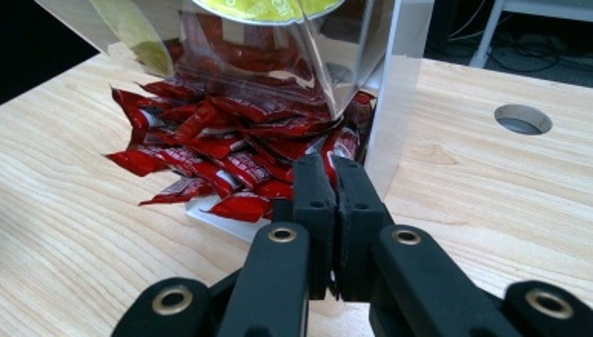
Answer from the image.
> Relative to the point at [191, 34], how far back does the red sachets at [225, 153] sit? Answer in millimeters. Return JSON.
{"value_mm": 40}
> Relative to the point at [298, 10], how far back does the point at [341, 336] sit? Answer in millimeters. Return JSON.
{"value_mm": 108}
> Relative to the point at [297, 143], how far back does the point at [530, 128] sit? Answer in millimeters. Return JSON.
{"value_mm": 180}
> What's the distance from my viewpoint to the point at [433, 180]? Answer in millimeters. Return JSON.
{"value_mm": 275}
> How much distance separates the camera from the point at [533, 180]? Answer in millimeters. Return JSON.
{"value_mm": 268}
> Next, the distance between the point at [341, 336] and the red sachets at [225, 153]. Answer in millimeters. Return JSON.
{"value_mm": 128}
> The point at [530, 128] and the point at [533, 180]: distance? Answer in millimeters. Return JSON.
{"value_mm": 95}
